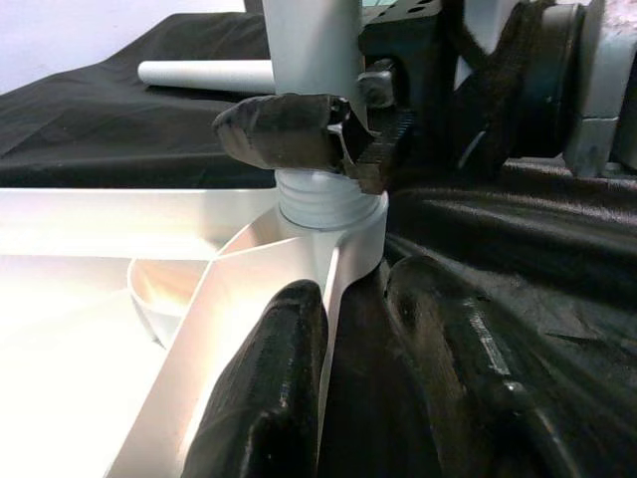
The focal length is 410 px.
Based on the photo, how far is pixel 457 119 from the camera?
0.12 meters

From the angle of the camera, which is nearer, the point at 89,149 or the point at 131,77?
the point at 89,149

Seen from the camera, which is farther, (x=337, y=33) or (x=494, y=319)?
(x=337, y=33)

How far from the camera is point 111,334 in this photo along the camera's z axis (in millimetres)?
175

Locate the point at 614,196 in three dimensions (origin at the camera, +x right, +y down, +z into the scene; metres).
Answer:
(0.159, -0.023, 0.220)

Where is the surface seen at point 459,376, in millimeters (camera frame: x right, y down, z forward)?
(21, 21, 62)

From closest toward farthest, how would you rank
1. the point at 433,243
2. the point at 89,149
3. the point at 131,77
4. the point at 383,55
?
the point at 383,55 < the point at 433,243 < the point at 89,149 < the point at 131,77

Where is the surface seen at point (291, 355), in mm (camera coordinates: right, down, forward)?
(-5, 19, 67)

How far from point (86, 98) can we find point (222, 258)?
1.201 feet

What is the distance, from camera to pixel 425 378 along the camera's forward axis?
7.9cm

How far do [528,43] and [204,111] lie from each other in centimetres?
30.9

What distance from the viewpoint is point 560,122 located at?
11.3 centimetres

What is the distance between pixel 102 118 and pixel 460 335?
1.306 feet

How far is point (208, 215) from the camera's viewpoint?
21.0 centimetres

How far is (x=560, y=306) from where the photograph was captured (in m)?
0.19

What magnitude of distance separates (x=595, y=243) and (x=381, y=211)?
113mm

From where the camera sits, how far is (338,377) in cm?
16.6

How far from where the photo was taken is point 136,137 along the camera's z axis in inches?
12.96

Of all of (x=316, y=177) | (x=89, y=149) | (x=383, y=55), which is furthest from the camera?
(x=89, y=149)

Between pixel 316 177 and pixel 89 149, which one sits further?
pixel 89 149

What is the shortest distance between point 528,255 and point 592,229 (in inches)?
1.45

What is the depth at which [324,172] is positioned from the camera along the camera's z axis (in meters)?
0.16

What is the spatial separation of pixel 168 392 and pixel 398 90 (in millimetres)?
114
